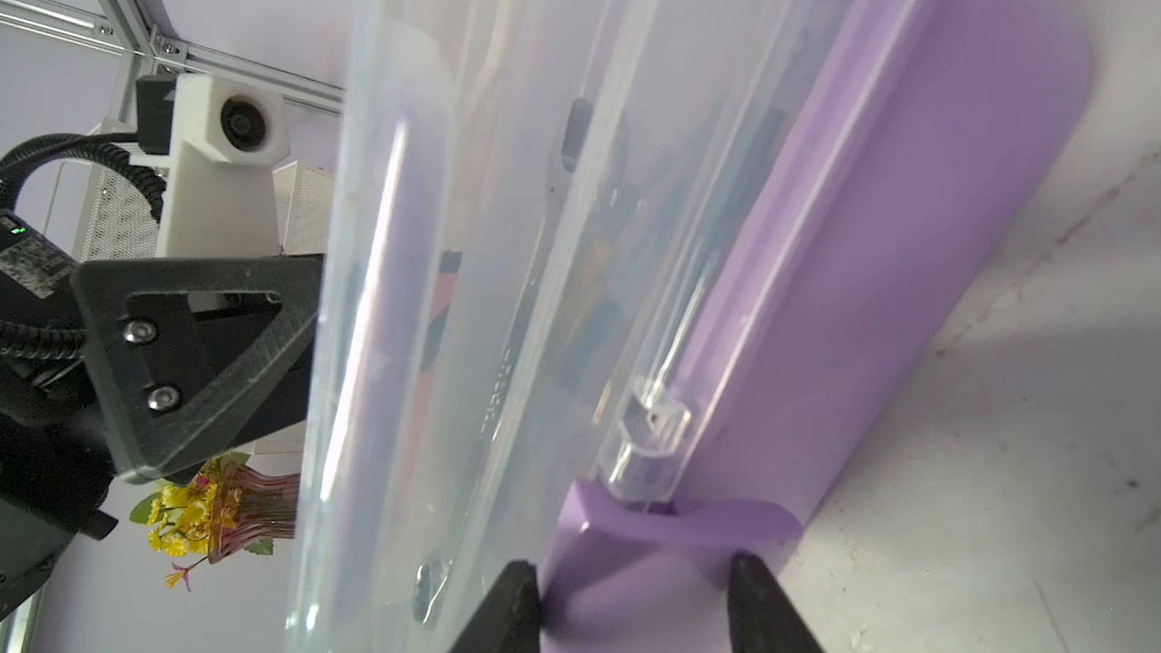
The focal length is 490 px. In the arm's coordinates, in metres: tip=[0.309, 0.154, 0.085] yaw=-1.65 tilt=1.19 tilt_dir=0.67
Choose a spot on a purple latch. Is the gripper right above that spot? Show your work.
Purple latch: at (635, 606)
Spot straight below the gripper: (633, 589)
Offset right in the picture ≈ 0.003 m
Offset up in the picture ≈ -0.003 m
Picture right, in the arm's axes = (cos(yaw), sin(yaw)) = (cos(-1.65), sin(-1.65)) = (-0.079, -0.997)
Picture up, in the arm's axes = (-sin(yaw), cos(yaw)) = (0.997, -0.079)
Move = offset right · picture right + offset up · picture up = 0.003 · (-0.079, -0.997) + (-0.003) · (0.997, -0.079) = (-0.003, -0.003) m
Goal = tip + move = (0.309, 0.154) + (-0.003, -0.003) = (0.306, 0.151) m
Distance to move = √((-0.003)² + (-0.003)²) = 0.004 m
Lined up (within 0.02 m)? 0.004 < 0.02, so yes
